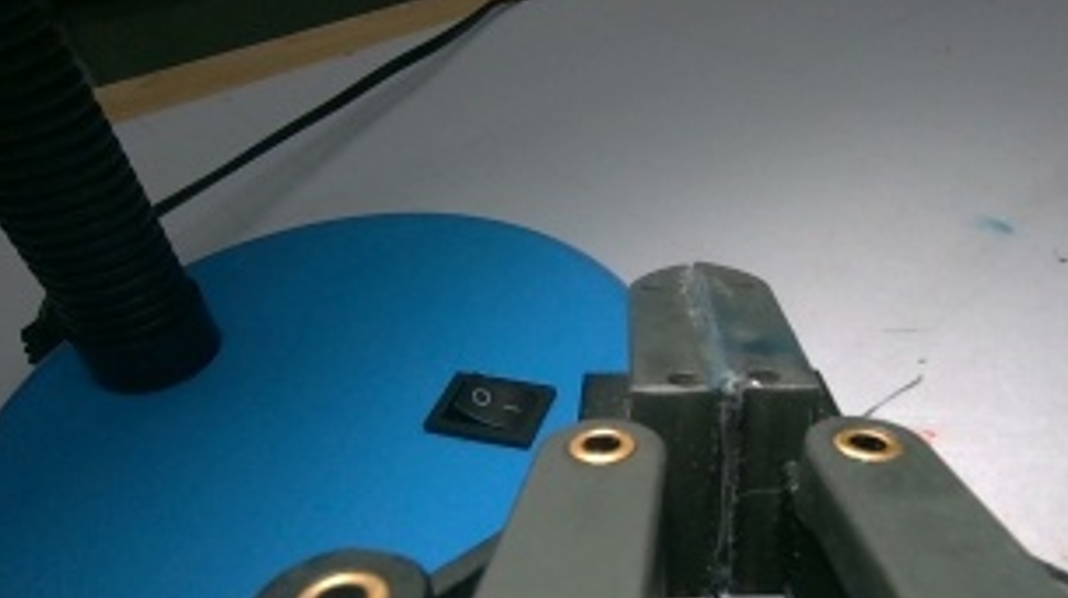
Operator: Looking at this photo, what's the depth of the small black switch? Round it.
Robot: 0.14 m
Operator: Length of the small black switch? Round it.
Robot: 0.02 m
